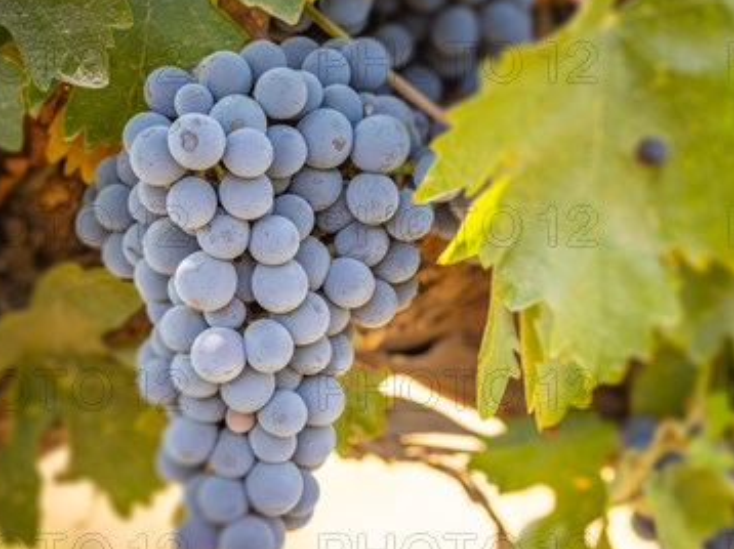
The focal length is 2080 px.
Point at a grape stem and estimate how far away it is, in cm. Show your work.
Location: (390, 76)
Edges: (306, 7), (450, 125)
Size in pixels = √((450 − 306)² + (125 − 7)²) = 186 px
True size ≈ 5.6 cm
Distance = focal length × true size ÷ size in pixels = 2080 × 5.6 ÷ 186 = 62.6 cm
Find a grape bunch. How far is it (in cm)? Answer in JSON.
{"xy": [261, 269], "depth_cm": 56.4}
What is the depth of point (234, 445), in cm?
58.0
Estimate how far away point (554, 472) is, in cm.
73.9
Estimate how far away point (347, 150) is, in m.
0.573
